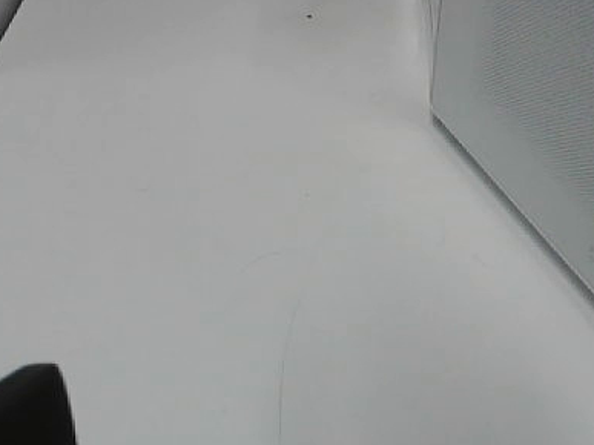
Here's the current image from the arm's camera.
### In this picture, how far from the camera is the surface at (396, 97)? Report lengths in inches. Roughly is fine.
23 in from the camera.

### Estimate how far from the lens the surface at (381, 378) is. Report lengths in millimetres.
Approximately 411 mm.

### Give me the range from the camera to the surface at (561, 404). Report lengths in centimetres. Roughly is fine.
About 39 cm from the camera.

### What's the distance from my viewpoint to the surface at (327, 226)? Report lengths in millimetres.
Approximately 490 mm.

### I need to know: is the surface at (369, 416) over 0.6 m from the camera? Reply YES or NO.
NO

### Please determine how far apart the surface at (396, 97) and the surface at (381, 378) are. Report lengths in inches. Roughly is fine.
I'd say 10 in.

